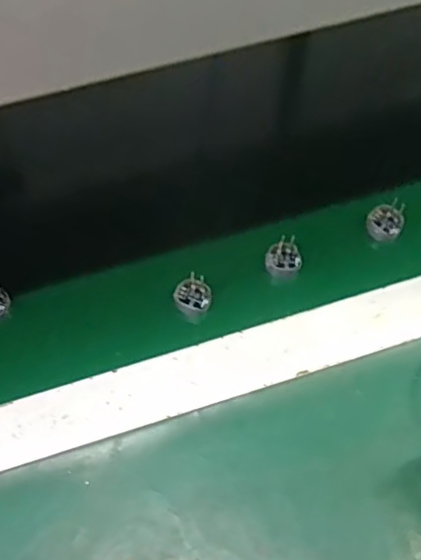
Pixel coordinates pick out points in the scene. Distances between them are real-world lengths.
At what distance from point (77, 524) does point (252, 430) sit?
14.1cm

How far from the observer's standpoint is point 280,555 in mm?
374

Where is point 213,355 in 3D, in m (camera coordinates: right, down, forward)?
(0.002, 0.059, 0.446)

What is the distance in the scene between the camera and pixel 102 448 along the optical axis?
411 mm

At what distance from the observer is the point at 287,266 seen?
49.8 cm

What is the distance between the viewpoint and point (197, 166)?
45.84 inches

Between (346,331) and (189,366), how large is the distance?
126 millimetres

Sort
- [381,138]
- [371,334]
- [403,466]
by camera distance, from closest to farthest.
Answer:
[403,466]
[371,334]
[381,138]

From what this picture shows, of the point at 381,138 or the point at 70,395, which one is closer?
the point at 70,395

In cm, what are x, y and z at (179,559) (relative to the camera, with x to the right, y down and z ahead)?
(-2.1, 18.9, 36.9)

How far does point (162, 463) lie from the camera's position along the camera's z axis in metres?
0.404

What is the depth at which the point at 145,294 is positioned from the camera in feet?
1.603

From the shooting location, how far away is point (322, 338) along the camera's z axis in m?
0.459

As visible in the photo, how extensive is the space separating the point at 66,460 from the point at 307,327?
209 mm

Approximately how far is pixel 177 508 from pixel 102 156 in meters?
0.842

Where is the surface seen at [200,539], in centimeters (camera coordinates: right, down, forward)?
(-0.7, 17.8, 37.7)

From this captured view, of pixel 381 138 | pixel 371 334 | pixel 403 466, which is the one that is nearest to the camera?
pixel 403 466

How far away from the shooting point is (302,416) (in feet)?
1.398

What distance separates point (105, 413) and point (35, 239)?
0.861 meters

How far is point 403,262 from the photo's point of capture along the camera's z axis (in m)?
0.520

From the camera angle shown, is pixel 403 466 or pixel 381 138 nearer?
pixel 403 466

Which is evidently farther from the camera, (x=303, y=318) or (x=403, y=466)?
(x=303, y=318)

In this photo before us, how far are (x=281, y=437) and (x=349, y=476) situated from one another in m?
0.056
